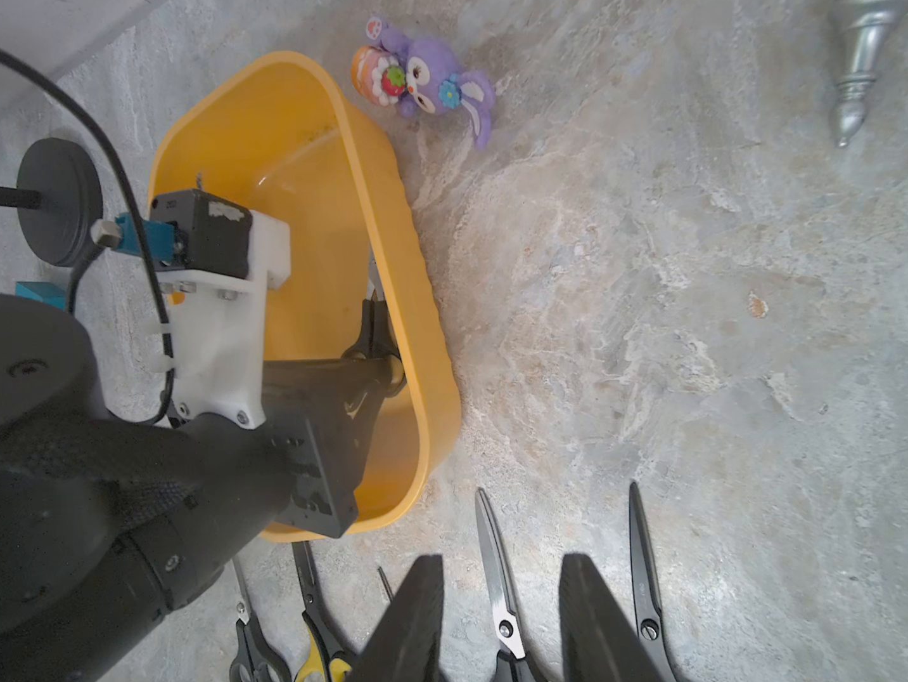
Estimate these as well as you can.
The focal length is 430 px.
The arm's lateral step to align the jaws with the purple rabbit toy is 5.6 cm left.
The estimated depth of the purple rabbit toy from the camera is 24.2 cm.
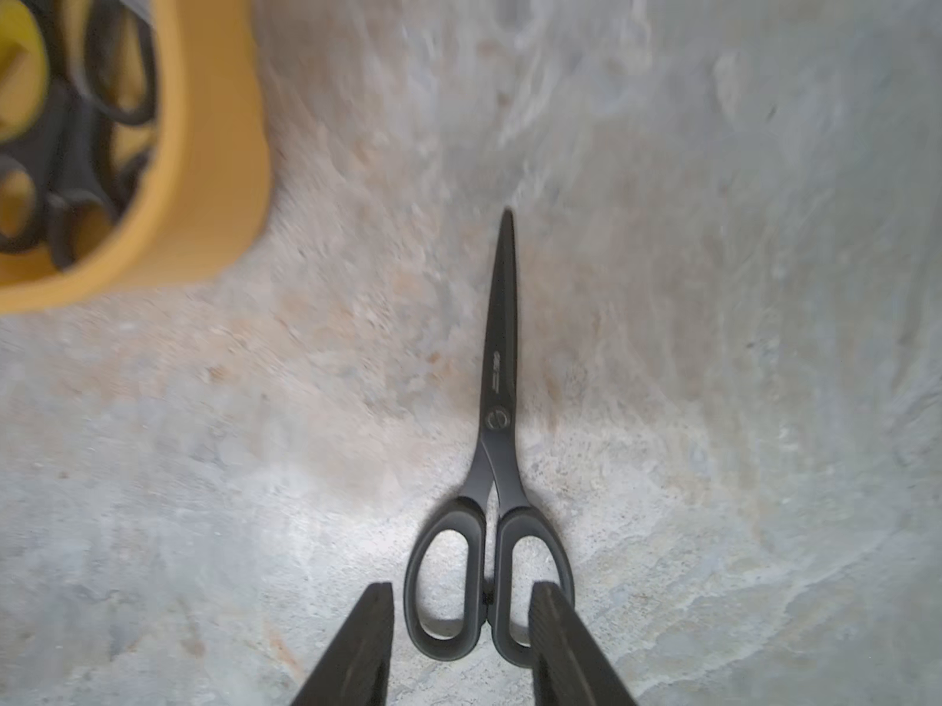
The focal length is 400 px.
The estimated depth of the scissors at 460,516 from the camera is 16.5 cm.
